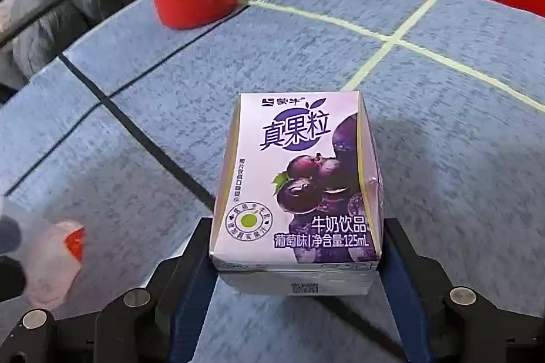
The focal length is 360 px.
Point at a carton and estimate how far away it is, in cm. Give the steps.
Location: (299, 210)
Endpoints: (218, 193), (381, 193)
Span in pixels = 381 - 218 = 163 px
Physical span ≈ 5.2 cm
Distance from the camera = focal length × physical span / span in pixels = 360 × 5.2 / 163 = 11.5 cm
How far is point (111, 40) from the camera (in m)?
0.332
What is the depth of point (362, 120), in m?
0.129
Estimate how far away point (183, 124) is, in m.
0.224
